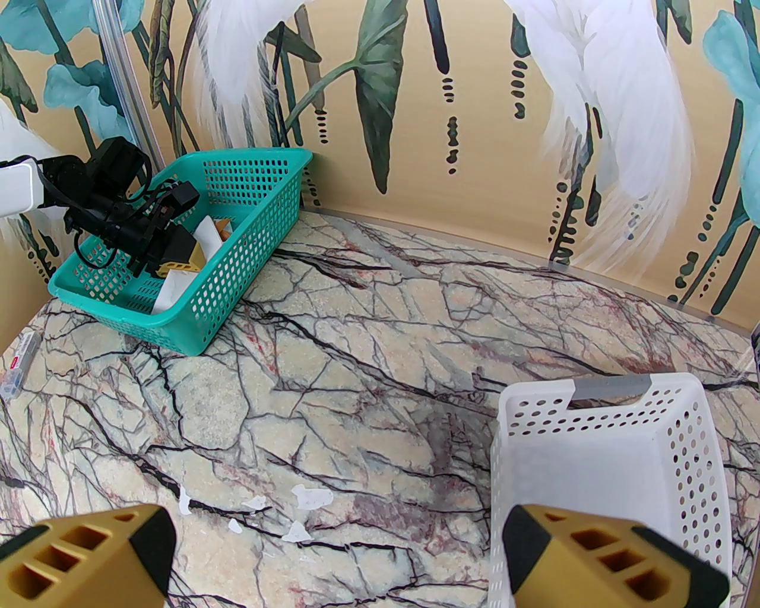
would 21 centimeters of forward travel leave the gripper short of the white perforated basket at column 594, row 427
no
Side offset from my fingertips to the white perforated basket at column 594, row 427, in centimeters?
22.2 centimeters to the right or so.
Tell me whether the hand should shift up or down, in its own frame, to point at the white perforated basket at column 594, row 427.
It's down in the gripper's frame.
